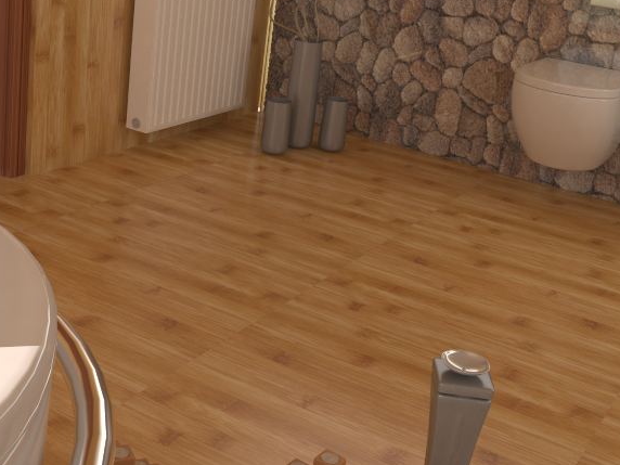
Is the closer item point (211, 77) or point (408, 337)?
point (408, 337)

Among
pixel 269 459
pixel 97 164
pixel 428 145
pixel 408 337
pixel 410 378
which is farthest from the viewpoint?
pixel 428 145

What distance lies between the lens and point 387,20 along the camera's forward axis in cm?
408

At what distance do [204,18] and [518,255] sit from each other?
4.94 feet

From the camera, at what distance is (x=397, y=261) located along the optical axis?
9.81 feet

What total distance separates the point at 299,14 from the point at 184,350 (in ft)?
7.74

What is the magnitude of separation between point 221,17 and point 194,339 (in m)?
1.83

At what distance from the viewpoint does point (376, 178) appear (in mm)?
3760

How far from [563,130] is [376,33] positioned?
1.07 metres

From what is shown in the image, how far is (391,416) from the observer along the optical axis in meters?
2.15

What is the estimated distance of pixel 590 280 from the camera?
10.0 feet

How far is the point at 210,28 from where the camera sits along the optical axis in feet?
12.3

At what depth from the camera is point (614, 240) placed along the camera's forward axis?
3.44 meters

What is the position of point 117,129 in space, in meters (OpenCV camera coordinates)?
(-0.74, -0.39, 3.62)

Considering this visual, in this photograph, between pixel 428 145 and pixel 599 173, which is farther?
pixel 428 145

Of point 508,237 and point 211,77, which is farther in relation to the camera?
point 211,77

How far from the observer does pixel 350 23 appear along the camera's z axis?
416 cm

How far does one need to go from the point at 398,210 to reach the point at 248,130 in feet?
3.31

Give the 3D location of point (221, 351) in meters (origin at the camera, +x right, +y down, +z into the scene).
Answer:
(-0.21, 0.28, 2.31)

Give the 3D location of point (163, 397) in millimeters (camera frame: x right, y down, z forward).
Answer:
(-318, 356, 2089)

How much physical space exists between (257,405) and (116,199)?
1277mm

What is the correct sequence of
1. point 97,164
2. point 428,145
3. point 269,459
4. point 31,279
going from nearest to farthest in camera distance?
1. point 31,279
2. point 269,459
3. point 97,164
4. point 428,145

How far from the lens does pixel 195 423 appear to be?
2.02m
